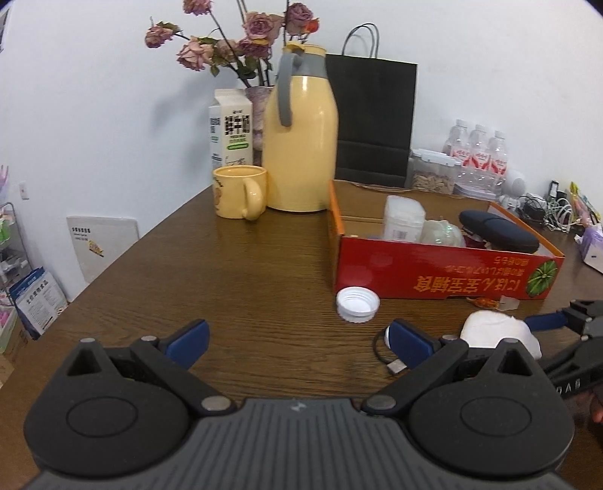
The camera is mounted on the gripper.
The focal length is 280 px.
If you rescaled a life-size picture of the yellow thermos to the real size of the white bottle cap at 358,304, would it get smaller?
yes
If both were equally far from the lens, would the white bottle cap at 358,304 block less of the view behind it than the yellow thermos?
yes
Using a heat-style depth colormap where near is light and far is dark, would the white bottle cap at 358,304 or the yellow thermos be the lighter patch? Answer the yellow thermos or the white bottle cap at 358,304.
the white bottle cap
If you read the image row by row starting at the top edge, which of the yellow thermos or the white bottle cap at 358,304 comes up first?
the yellow thermos
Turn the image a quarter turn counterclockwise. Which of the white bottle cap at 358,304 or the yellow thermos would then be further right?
the white bottle cap
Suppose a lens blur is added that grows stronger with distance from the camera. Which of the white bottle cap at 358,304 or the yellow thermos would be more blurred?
the yellow thermos
